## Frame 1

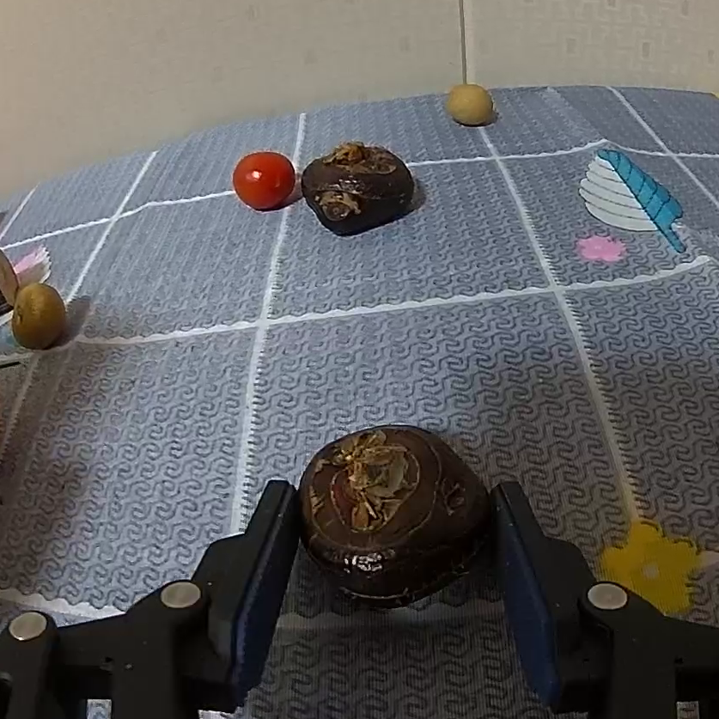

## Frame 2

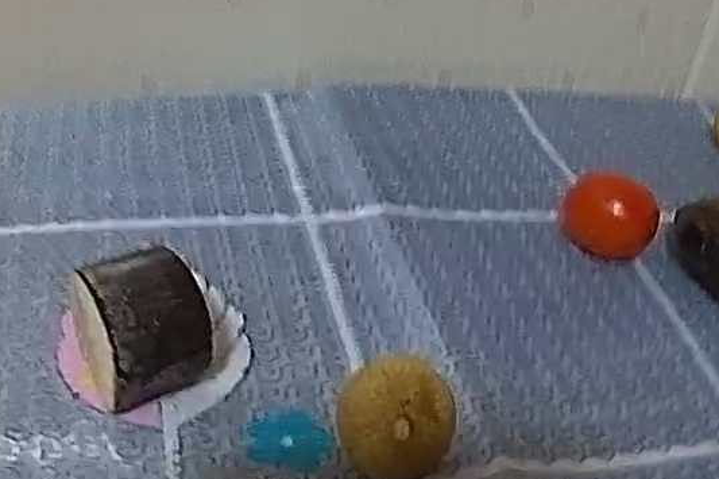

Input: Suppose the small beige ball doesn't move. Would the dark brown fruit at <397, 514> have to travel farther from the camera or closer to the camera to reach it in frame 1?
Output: farther
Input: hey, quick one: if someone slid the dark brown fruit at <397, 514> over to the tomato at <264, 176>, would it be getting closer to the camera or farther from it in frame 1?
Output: farther
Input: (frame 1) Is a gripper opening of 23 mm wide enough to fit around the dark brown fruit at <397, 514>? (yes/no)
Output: no
